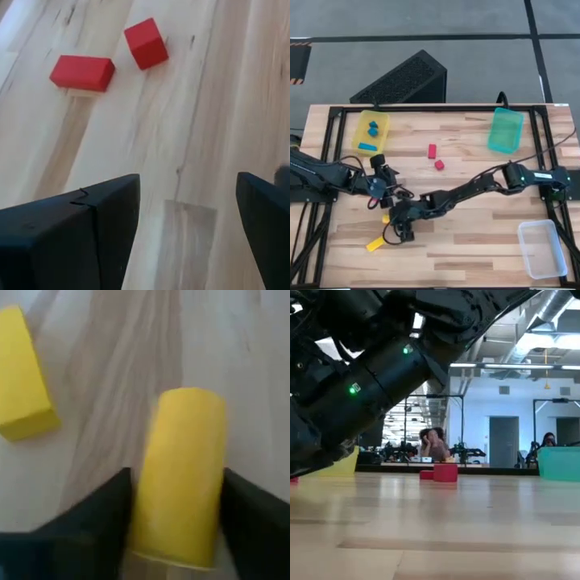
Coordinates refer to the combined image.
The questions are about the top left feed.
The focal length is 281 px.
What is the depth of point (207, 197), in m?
0.208
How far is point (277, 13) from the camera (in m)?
0.260
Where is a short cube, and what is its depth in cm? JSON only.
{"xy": [145, 42], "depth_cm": 25.0}
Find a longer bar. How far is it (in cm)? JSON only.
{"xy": [82, 72], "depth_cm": 27.3}
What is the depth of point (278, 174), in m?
0.146
